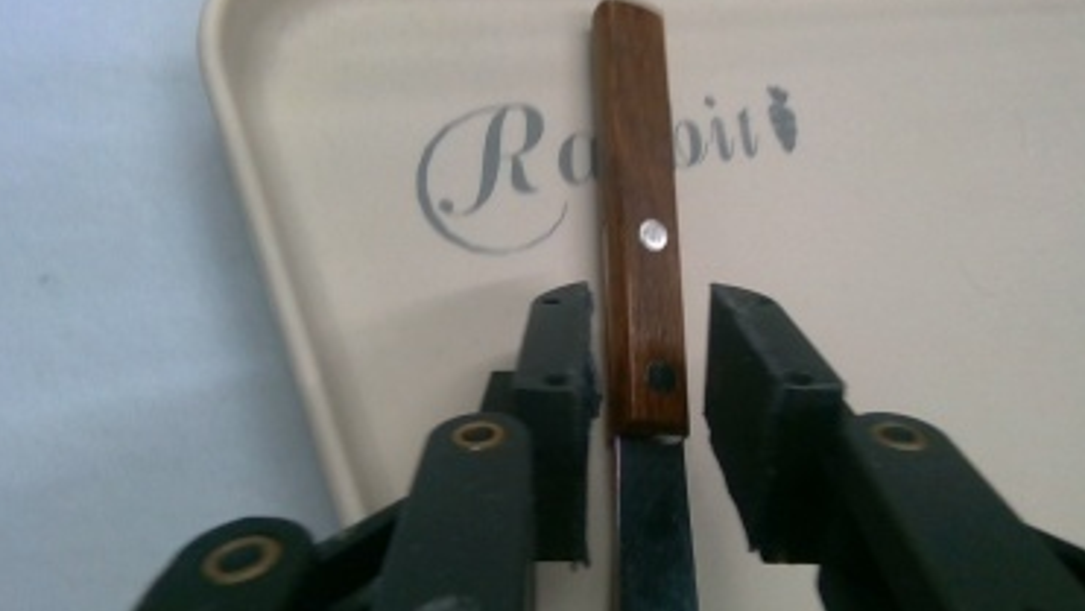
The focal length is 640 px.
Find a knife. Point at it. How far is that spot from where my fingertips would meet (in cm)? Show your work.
Where the fingertips would meet: pixel (642, 366), depth ≈ 11.2 cm
Knife: pixel (641, 311), depth ≈ 10.5 cm
Forward = object depth − fingertip depth = 10.5 − 11.2 = -0.7 cm
Right of the fingertips ≈ -0.1 cm
Down from the fingertips ≈ -1.0 cm
Straight-line distance = √(forward² + right² + down²) = √((-0.7)² + (-0.1)² + (-1.0)²) = 1.2 cm
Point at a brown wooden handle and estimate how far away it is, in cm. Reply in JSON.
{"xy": [647, 384], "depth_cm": 10.4}
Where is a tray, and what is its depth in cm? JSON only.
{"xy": [940, 133], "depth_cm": 18.3}
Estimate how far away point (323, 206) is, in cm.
10.8
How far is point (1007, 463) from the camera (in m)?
0.14
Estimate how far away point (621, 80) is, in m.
0.13
